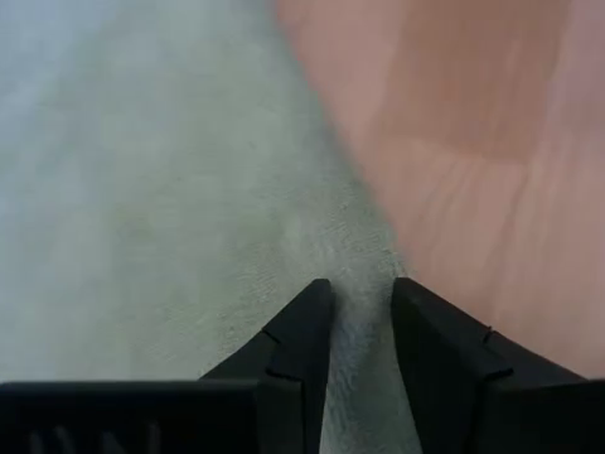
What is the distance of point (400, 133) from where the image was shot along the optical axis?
0.122 meters

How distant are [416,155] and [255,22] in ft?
0.248

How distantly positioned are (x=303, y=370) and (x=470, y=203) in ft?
0.243

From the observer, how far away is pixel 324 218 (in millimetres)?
121

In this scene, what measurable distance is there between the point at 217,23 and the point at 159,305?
0.328ft

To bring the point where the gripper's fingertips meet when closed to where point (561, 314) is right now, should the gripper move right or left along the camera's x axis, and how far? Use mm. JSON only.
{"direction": "right", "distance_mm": 51}

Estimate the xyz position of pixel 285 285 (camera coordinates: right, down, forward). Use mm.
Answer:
(-5, 17, 118)

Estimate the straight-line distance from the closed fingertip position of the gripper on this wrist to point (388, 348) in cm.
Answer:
1.5

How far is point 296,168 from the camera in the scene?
0.415 ft

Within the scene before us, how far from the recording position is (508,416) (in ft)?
0.153

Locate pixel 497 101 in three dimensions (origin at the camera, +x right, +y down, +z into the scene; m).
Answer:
(0.057, -0.037, 0.118)

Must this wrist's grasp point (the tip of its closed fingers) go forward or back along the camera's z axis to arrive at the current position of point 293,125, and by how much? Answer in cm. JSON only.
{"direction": "forward", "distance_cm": 2.2}

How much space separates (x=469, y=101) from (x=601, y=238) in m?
0.053

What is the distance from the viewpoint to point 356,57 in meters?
0.132

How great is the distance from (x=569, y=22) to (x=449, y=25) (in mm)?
35

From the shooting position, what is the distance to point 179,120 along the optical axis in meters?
0.141

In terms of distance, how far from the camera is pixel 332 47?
0.135 metres

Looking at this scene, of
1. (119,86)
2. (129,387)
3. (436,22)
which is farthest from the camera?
(119,86)

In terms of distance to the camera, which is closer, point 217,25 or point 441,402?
point 441,402

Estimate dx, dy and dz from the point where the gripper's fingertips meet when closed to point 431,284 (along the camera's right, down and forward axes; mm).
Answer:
(20, -4, 1)

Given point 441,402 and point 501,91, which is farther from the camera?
point 501,91

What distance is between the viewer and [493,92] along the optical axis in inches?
4.67

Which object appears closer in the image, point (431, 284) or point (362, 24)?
point (431, 284)

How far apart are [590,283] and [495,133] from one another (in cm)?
4.8

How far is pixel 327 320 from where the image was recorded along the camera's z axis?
87 millimetres

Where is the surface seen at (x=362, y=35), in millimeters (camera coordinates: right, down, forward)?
(20, -63, 133)

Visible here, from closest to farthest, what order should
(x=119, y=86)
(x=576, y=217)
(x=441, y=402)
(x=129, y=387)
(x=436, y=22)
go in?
(x=129, y=387), (x=441, y=402), (x=576, y=217), (x=436, y=22), (x=119, y=86)
